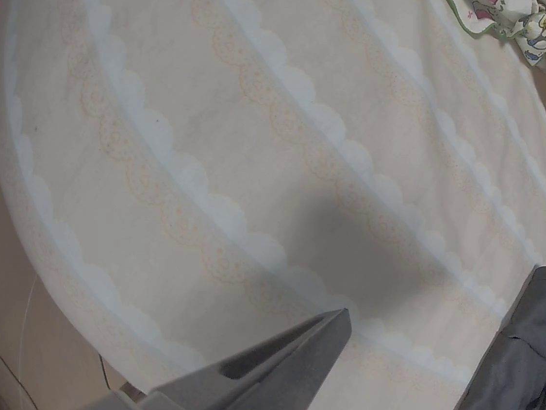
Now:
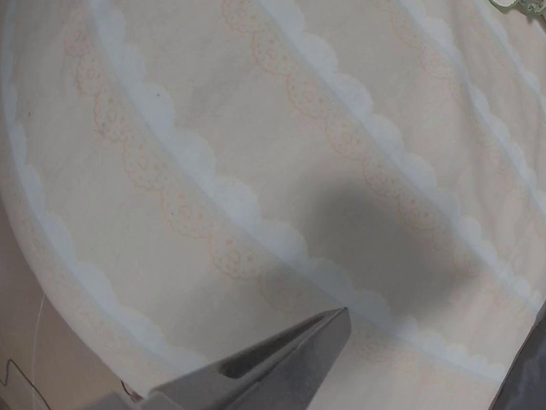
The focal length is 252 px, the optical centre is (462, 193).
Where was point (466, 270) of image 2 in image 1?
[431, 278]
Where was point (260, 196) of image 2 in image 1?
[247, 211]
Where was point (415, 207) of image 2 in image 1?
[382, 222]
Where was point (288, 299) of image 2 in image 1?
[269, 301]
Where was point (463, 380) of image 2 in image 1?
[429, 380]
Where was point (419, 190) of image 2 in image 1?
[387, 207]
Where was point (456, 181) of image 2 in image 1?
[422, 198]
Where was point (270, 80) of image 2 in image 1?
[255, 110]
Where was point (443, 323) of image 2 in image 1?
[409, 327]
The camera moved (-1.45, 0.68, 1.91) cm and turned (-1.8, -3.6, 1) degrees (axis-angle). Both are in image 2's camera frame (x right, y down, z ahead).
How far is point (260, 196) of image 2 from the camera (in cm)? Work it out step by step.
Same point in image 1: (247, 211)
Lens distortion: too large to triangulate
Depth by eye ≈ 9.5 cm
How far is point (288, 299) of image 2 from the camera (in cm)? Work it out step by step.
Same point in image 1: (269, 301)
Lens distortion: too large to triangulate
Depth by eye ≈ 10.0 cm
